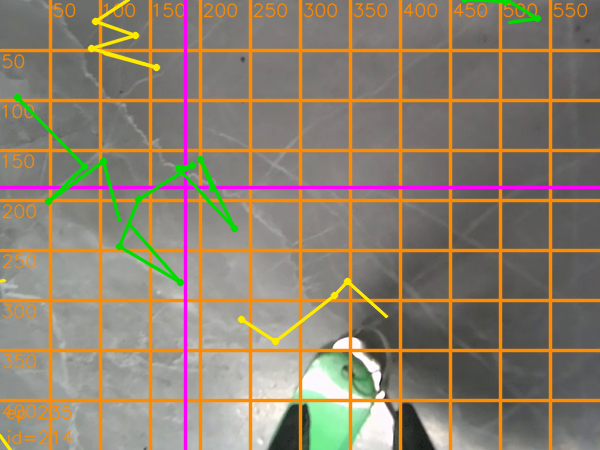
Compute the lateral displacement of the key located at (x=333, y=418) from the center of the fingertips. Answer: 3 millimetres to the left
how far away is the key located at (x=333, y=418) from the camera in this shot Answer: 111 millimetres
